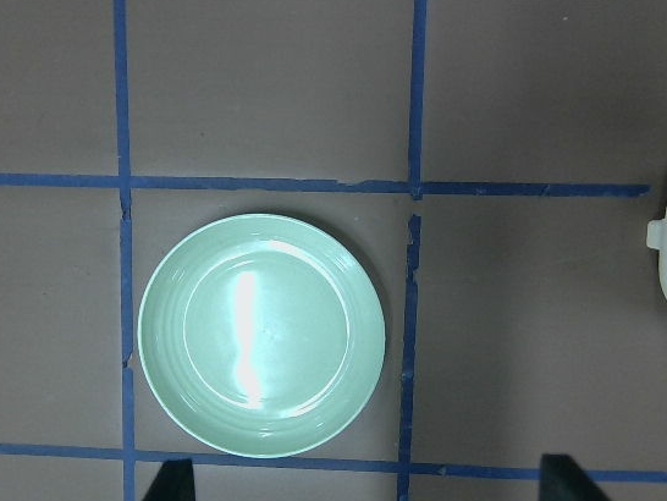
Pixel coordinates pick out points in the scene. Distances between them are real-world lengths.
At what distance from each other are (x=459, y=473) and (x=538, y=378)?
4.22 inches

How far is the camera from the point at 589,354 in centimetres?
47.8

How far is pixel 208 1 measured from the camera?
45.9 centimetres

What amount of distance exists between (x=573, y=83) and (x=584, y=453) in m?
0.309

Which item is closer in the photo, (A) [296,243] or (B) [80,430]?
(A) [296,243]

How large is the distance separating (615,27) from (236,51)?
11.76 inches

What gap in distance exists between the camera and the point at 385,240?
473 mm

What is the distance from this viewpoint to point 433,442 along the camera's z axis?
48.9 cm

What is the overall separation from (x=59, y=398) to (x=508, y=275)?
406mm

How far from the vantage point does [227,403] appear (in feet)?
1.595

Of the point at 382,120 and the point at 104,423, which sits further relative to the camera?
the point at 104,423

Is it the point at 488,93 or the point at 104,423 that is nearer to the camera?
the point at 488,93

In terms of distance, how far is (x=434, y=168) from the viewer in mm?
466

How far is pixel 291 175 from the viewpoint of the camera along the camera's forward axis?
1.542 feet

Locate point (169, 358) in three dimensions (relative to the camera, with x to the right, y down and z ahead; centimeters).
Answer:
(-14.0, 9.3, 47.9)

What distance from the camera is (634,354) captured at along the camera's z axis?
477 millimetres

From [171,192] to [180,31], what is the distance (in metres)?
0.130

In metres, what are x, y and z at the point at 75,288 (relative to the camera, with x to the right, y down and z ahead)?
(-0.224, 0.033, 0.485)

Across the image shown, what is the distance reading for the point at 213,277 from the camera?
475 mm

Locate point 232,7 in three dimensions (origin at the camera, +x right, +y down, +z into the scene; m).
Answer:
(-0.081, -0.194, 0.458)

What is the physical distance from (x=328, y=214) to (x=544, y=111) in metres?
0.191
